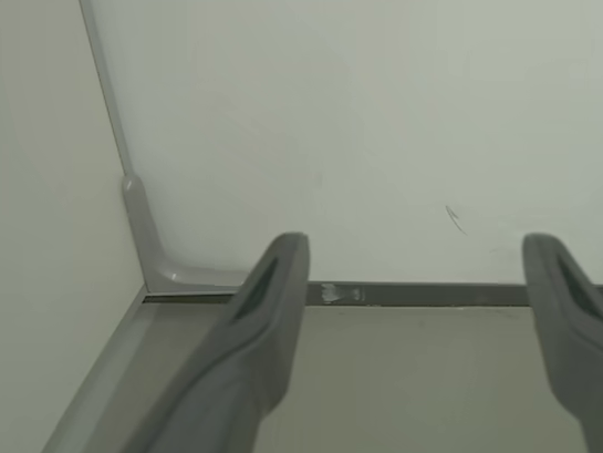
The camera is separated from the surface at column 141, row 67 by 32 inches.
The distance from the surface at column 20, row 57 to the surface at column 141, row 67 is 7 inches.
Taking depth into account, the surface at column 315, row 367 and the surface at column 519, row 94 are 20 inches apart.
The depth of the surface at column 315, row 367 is 34 inches.
The distance between the camera and the surface at column 226, row 85 comes out to 32 inches.
Along the camera's viewing axis, the surface at column 20, row 57 is 26 inches out.
